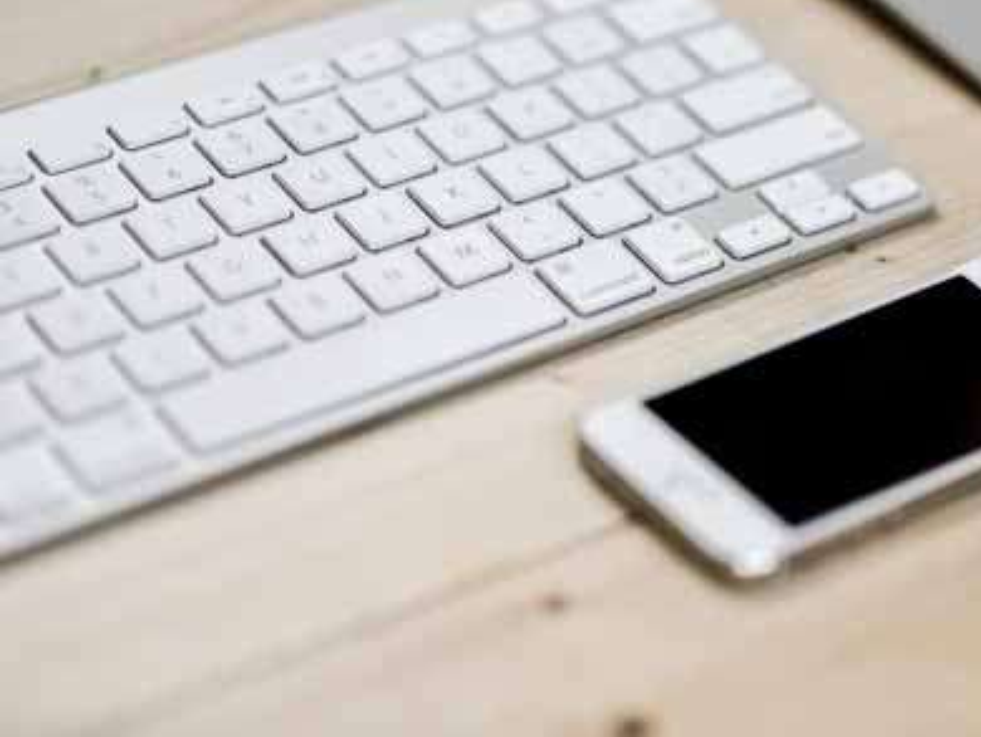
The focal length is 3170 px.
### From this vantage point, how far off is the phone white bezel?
roughly 63.7cm

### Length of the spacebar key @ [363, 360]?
roughly 8.4cm

